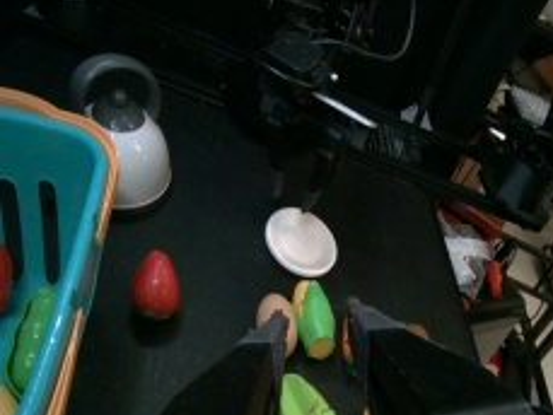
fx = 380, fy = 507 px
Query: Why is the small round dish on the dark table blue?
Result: The small round dish is not blue; it is white.
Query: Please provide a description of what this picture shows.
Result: A gripper is positioned above a dark table holding toy food items, a small dish, a kettle and a basket, with another dark mechanical device at the far side.
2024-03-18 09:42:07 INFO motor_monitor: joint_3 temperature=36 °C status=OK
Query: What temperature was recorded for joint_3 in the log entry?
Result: The recorded temperature for joint_3 was 36 °C.
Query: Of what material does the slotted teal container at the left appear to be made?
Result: Most likely plastic
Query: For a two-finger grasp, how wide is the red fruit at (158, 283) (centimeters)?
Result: roughly 4.4 cm
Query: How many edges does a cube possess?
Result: Twelve edges
